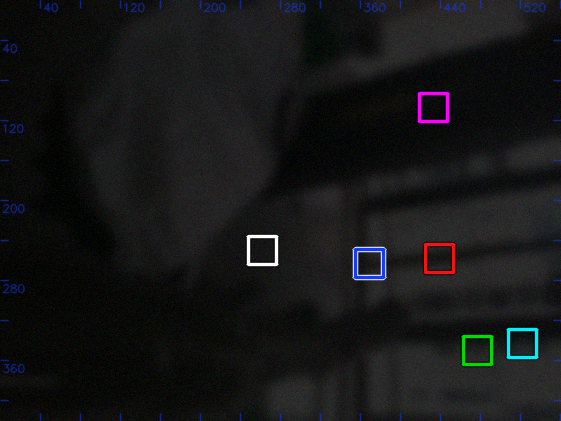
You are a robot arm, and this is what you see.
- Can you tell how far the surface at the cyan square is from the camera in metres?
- It's roughly 2.4 m from the lens.
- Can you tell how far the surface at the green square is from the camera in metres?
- The surface at the green square sits about 2.6 m away.
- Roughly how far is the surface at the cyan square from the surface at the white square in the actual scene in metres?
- I get 2.7 m.
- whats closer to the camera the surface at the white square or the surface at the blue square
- The surface at the white square is closest.
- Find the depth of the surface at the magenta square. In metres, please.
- About 0.4 m from the camera.
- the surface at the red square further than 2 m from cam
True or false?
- true
